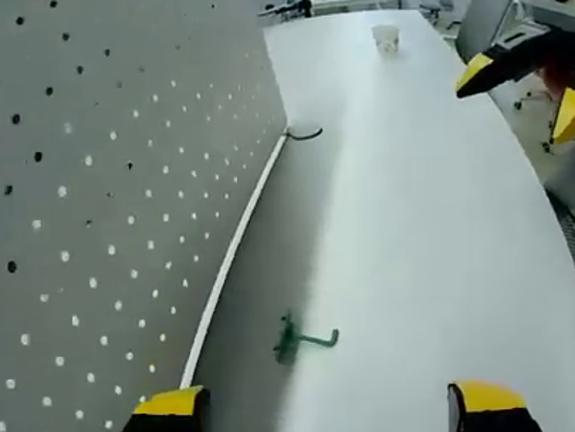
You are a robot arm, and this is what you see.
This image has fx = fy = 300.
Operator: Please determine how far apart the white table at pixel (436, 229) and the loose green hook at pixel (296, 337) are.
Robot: Approx. 16.7 centimetres
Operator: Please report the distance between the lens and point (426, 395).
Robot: Approx. 16.6 centimetres
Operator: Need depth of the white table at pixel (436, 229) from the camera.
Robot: Approx. 26.6 centimetres
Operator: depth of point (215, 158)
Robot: Approx. 28.5 centimetres
